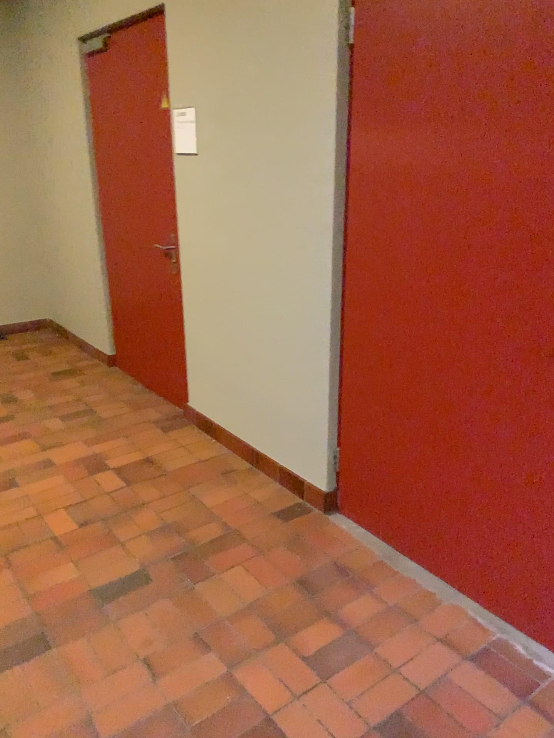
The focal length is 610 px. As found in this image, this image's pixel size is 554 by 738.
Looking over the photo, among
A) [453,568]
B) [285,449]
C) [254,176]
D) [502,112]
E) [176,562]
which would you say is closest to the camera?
[502,112]

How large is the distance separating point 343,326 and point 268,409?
0.72 metres

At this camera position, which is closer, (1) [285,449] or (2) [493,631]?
(2) [493,631]

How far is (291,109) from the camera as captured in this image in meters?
2.41

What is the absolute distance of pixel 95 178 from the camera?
435 cm

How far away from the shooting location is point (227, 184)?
9.43ft

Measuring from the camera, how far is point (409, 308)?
2.14 m

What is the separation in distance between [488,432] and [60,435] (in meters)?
2.40

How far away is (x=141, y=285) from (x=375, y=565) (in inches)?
94.2

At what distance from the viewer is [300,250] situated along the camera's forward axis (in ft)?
8.30

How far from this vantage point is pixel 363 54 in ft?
6.79

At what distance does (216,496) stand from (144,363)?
5.04ft

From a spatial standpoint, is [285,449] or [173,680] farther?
[285,449]

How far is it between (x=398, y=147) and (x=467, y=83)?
0.31m

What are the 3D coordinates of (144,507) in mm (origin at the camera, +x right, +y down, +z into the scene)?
(-587, 654, 2732)

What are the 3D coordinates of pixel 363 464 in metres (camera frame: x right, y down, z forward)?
(0.36, 0.42, 2.51)

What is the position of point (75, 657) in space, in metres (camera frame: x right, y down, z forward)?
(-0.63, 0.93, 1.91)

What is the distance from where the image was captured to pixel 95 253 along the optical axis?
461 centimetres

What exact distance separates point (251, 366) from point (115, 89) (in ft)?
6.71

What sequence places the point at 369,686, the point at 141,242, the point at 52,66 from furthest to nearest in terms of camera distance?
the point at 52,66, the point at 141,242, the point at 369,686

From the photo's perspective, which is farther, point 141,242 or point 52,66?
point 52,66

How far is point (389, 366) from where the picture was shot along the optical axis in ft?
7.46

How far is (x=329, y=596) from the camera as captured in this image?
2180 mm
